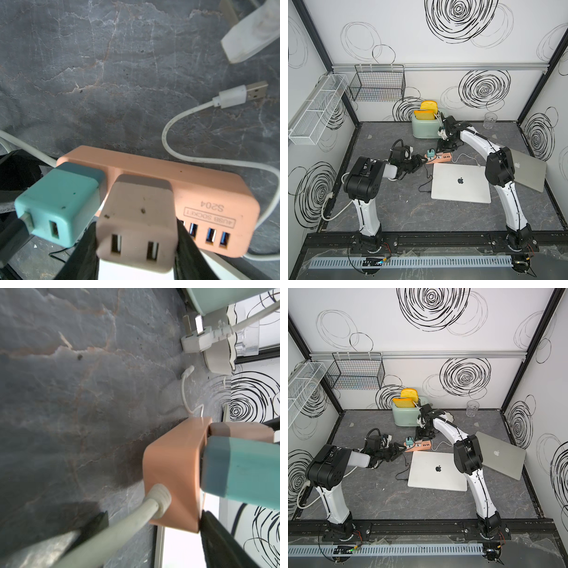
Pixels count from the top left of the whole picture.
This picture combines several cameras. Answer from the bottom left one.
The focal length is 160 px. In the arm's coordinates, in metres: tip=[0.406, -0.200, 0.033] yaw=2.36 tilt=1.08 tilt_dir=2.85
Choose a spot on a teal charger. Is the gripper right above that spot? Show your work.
Teal charger: at (252, 472)
Spot straight below the gripper: (152, 518)
Offset right in the image ~ 0.015 m
Offset up in the image ~ 0.030 m
Image right, in the arm's axes = (cos(yaw), sin(yaw)) = (cos(2.36), sin(2.36)) = (-0.710, 0.704)
Image up, in the arm's axes = (-sin(yaw), cos(yaw)) = (-0.704, -0.710)
Move = offset right * image right + offset up * image up = 0.015 * (-0.710, 0.704) + 0.030 * (-0.704, -0.710) = (-0.032, -0.011) m
Goal = tip + move = (0.406, -0.200) + (-0.032, -0.011) = (0.374, -0.211) m
Length of the move = sqrt((-0.032)**2 + (-0.011)**2) = 0.034 m
Lined up (within 0.02 m)? 0.034 >= 0.02, so no
